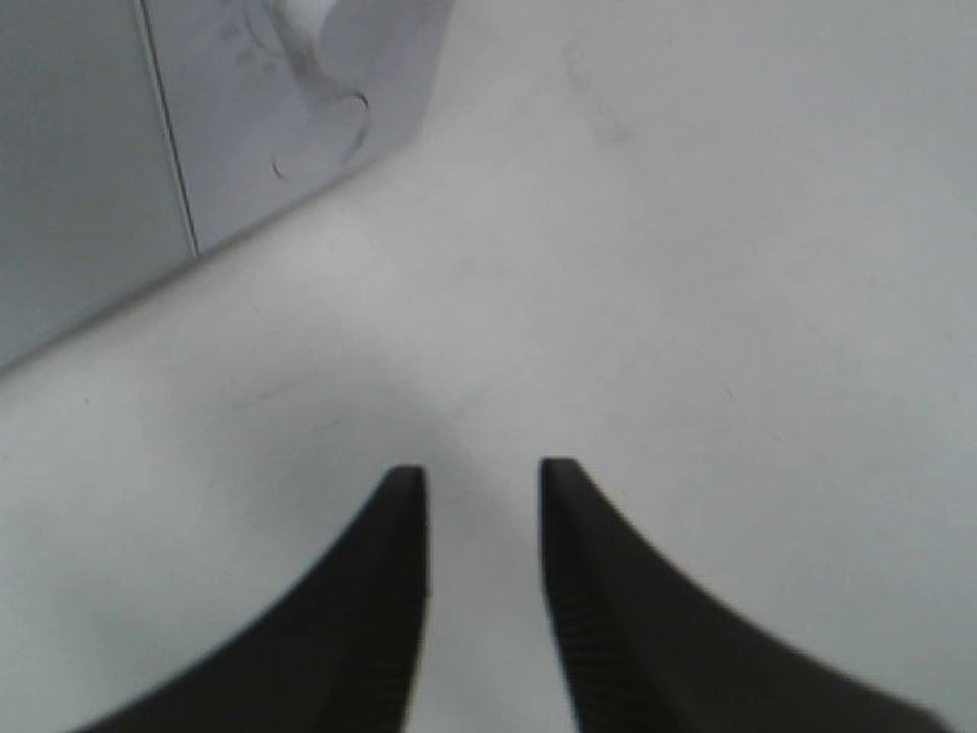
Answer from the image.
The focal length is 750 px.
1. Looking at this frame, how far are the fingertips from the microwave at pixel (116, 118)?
134 mm.
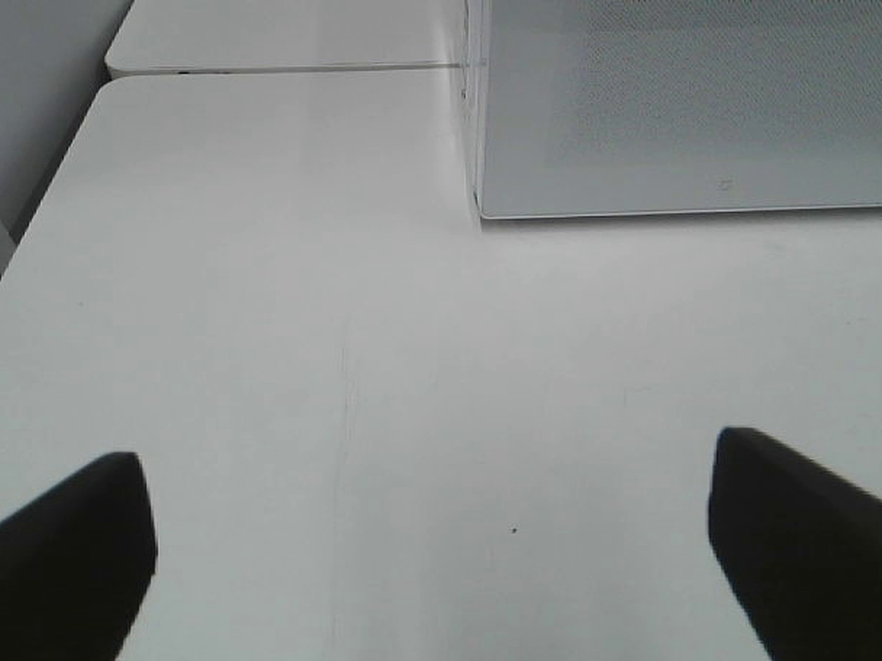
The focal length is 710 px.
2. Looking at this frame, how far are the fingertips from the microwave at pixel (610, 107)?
398 mm.
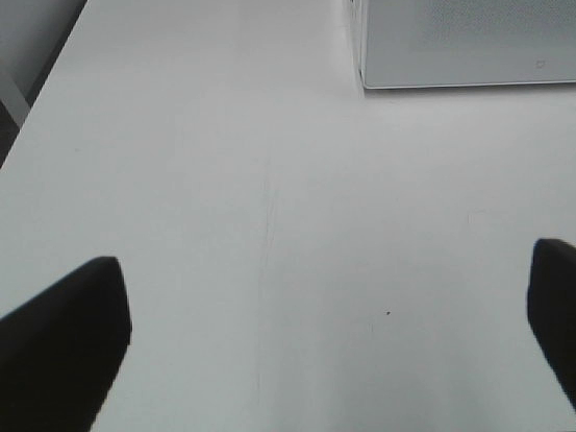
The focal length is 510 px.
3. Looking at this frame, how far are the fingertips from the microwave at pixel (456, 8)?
398 mm.
